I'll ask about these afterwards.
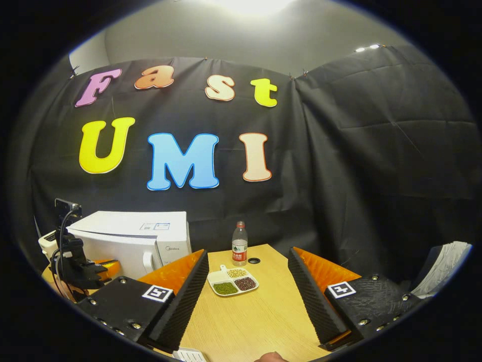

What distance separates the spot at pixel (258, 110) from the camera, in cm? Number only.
89.1
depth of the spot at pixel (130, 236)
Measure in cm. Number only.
32.2
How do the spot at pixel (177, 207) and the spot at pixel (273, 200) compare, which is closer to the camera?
spot at pixel (177, 207)
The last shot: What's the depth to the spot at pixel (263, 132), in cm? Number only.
88.8
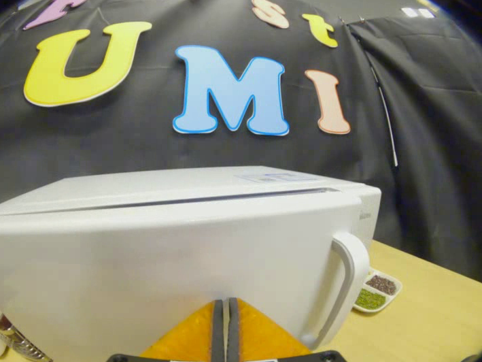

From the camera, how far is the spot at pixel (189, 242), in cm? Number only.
12.0
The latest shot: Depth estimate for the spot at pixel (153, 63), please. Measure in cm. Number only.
45.0
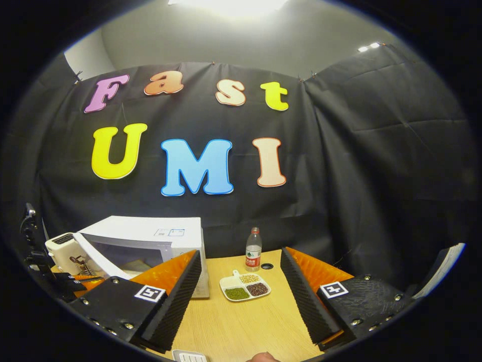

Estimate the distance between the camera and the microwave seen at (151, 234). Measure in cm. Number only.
39.6
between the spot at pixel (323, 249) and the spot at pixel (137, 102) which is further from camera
spot at pixel (323, 249)
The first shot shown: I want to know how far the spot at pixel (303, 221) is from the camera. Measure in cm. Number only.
89.5
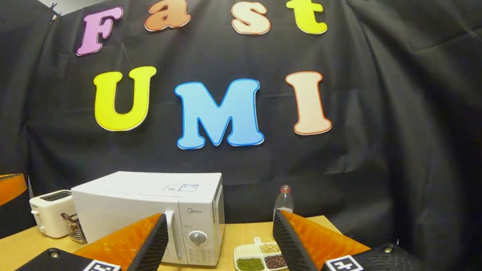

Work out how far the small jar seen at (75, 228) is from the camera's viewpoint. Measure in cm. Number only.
46.7
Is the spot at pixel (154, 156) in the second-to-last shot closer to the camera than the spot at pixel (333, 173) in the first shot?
yes
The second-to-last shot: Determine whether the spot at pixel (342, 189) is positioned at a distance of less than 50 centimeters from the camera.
no
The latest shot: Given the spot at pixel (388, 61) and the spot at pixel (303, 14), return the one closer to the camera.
spot at pixel (388, 61)
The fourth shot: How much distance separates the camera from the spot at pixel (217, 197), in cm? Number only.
55.5
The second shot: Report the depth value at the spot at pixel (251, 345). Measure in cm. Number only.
7.7
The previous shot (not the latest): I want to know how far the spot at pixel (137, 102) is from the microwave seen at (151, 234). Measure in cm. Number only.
76.8
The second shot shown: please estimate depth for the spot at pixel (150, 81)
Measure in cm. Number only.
45.1
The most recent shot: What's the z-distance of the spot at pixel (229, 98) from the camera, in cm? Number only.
84.5
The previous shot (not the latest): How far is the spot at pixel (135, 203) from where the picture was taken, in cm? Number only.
62.7
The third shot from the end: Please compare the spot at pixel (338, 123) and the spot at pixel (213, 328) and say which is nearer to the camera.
spot at pixel (213, 328)
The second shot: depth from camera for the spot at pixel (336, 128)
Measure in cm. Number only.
74.6
